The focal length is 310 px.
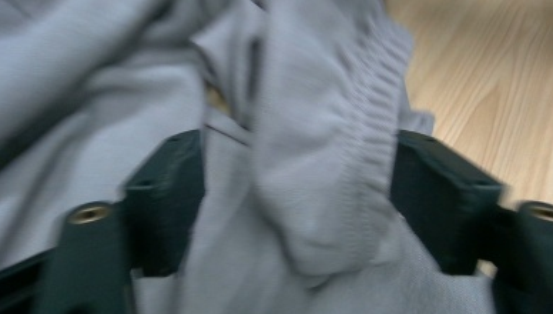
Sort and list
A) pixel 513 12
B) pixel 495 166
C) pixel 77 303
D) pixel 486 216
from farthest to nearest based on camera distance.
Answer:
pixel 513 12
pixel 495 166
pixel 486 216
pixel 77 303

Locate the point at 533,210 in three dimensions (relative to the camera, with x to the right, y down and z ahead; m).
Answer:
(0.059, 0.012, 0.070)

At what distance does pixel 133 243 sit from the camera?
0.074 m

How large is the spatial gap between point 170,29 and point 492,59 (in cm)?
21.5

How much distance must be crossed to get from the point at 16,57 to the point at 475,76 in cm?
26.3

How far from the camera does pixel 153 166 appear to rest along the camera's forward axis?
0.268 feet

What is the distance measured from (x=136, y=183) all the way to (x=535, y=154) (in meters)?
0.207

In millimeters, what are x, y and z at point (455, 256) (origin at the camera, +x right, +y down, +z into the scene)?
(45, 25, 76)

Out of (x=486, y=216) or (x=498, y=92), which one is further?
(x=498, y=92)

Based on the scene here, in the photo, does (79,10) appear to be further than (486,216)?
Yes

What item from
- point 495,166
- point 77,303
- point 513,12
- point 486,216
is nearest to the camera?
point 77,303

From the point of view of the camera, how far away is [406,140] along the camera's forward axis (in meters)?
0.095

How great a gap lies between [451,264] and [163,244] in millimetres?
72

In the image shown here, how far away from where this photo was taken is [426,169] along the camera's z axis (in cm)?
8.4

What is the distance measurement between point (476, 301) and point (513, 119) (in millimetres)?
123

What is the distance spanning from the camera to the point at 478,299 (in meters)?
0.120

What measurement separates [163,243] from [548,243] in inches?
3.21

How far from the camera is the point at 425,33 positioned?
0.213 m

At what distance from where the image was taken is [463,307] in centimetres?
12.1

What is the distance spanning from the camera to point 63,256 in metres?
0.059

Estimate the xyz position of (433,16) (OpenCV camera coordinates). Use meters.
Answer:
(0.115, -0.102, 0.224)

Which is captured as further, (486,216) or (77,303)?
(486,216)

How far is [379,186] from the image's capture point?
0.468ft
